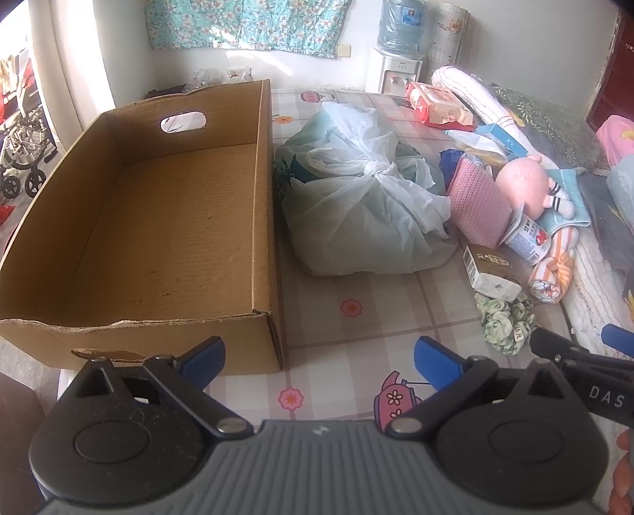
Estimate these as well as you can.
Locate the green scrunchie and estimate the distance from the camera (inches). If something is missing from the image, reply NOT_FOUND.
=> <507, 321>, 9.6 in
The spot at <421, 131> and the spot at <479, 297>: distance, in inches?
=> 15.6 in
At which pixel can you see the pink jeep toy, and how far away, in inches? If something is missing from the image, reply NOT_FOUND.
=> NOT_FOUND
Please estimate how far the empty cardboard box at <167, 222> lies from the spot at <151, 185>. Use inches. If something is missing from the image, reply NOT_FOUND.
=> 4.0 in
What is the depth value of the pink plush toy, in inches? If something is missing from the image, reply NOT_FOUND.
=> 12.8 in
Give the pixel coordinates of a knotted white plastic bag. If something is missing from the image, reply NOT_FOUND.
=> <357, 198>
